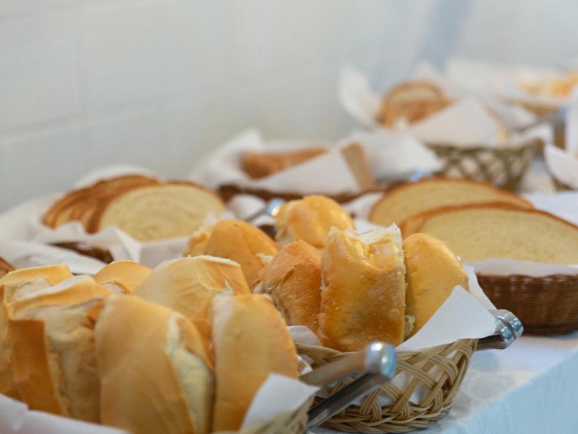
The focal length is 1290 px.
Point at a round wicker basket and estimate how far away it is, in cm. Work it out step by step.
Position in the image: (401, 389)
Opposite edges: (317, 400), (465, 374)
Span in pixels = √((465 - 317)² + (400 - 374)²) = 150 px
Real span ≈ 13.0 cm
Depth = focal length × real span / span in pixels = 1290 × 13.0 / 150 = 111.8 cm
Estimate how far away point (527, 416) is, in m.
1.245
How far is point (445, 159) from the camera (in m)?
1.828
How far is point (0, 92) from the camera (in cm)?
161.6
